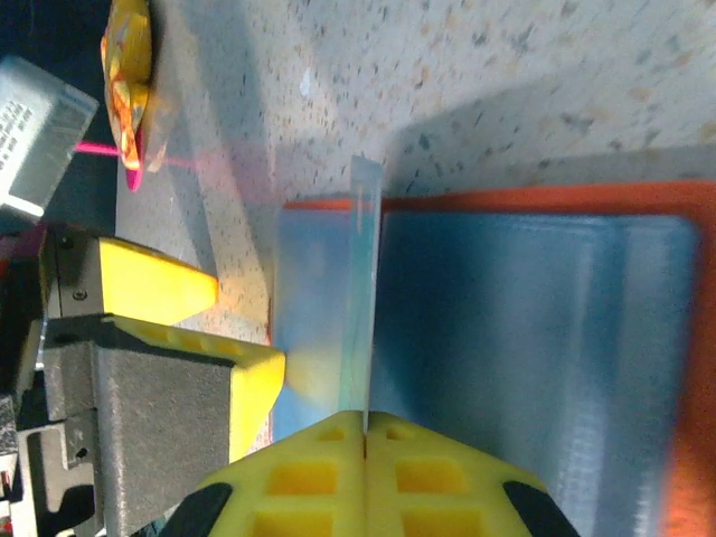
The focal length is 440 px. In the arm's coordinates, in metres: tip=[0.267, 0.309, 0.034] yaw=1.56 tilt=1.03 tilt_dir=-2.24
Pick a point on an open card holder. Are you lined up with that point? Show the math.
Open card holder: at (526, 336)
Going straight down, the gripper lands at: (438, 419)
Gap right in the image ≈ 0.026 m
Gap up in the image ≈ 0.021 m
Image right, in the arm's axes = (cos(yaw), sin(yaw)) = (cos(1.56), sin(1.56)) = (0.011, 1.000)
Image up, in the arm's axes = (-sin(yaw), cos(yaw)) = (-1.000, 0.011)
Move = gap right · image right + gap up · image up = 0.026 · (0.011, 1.000) + 0.021 · (-1.000, 0.011) = (-0.021, 0.026) m
Goal = tip + move = (0.267, 0.309) + (-0.021, 0.026) = (0.246, 0.335) m
Distance to move = √((-0.021)² + 0.026²) = 0.033 m
Lined up (within 0.02 m)? 0.033 ≥ 0.02, so no
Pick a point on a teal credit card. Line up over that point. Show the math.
Teal credit card: at (366, 280)
Going straight down, the gripper lands at: (438, 419)
Gap right in the image ≈ -0.020 m
Gap up in the image ≈ 0.036 m
Image right, in the arm's axes = (cos(yaw), sin(yaw)) = (cos(1.56), sin(1.56)) = (0.011, 1.000)
Image up, in the arm's axes = (-sin(yaw), cos(yaw)) = (-1.000, 0.011)
Move = gap right · image right + gap up · image up = -0.020 · (0.011, 1.000) + 0.036 · (-1.000, 0.011) = (-0.036, -0.020) m
Goal = tip + move = (0.267, 0.309) + (-0.036, -0.020) = (0.231, 0.289) m
Distance to move = √((-0.036)² + (-0.020)²) = 0.041 m
Lined up already (within 0.02 m)? 0.041 ≥ 0.02, so no
